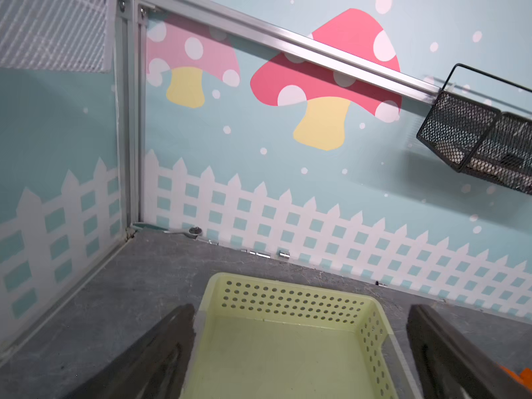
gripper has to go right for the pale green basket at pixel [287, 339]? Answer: no
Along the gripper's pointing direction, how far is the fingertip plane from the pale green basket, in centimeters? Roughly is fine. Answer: 17
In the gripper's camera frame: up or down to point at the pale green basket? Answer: down
